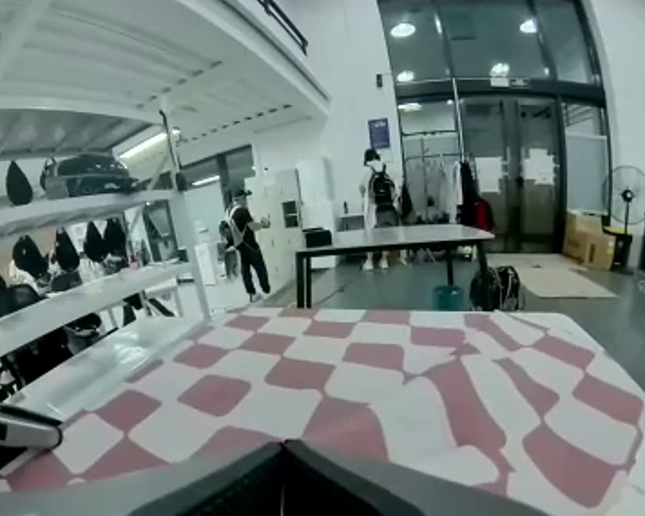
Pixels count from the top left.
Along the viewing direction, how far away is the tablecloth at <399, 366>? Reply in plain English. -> In this image, the depth of the tablecloth at <399, 366> is roughly 13.1 inches.
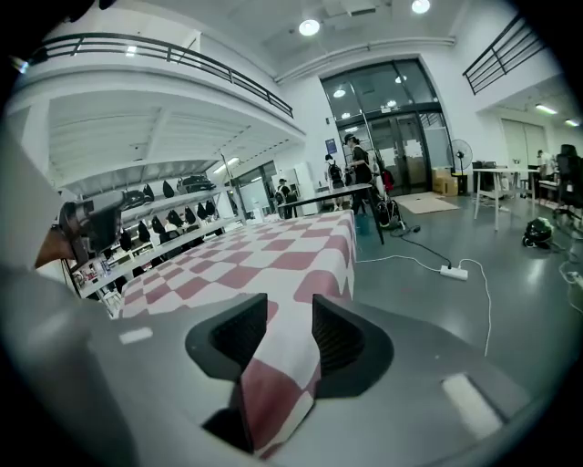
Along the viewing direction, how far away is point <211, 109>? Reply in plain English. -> In this image, the depth of point <211, 109> is roughly 57.1 inches.
